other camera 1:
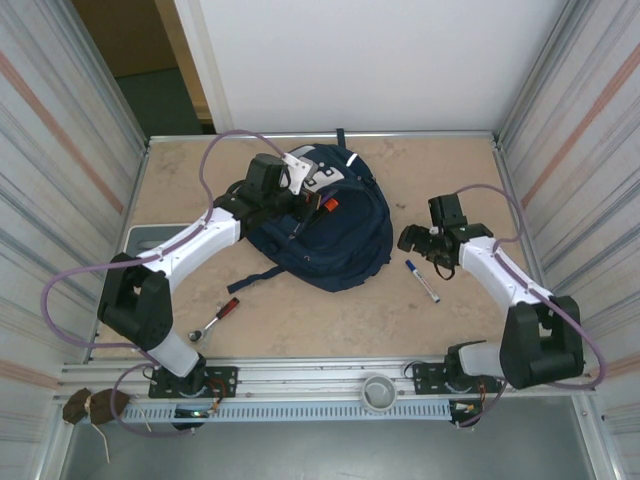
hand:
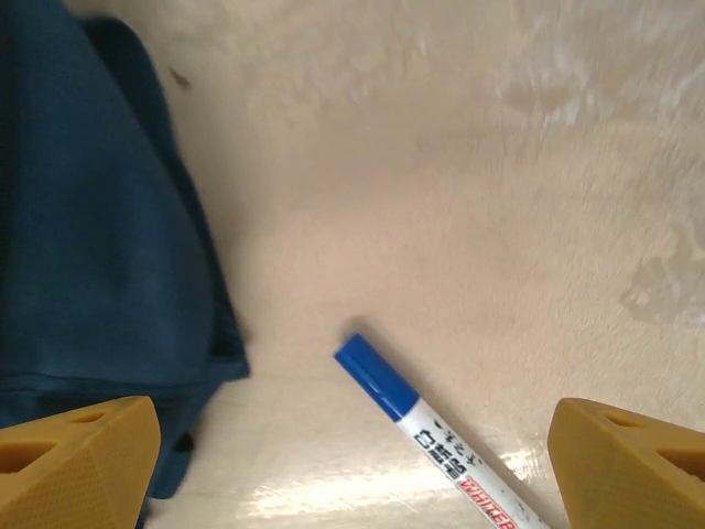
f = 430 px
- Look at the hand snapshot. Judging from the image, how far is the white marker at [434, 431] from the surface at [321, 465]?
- Somewhere around 0.054m.
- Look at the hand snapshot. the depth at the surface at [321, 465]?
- The surface at [321, 465] sits about 0.177m away.
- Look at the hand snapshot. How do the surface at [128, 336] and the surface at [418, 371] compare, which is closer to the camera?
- The surface at [128, 336] is in front.
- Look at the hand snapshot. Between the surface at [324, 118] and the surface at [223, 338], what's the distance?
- 0.098m
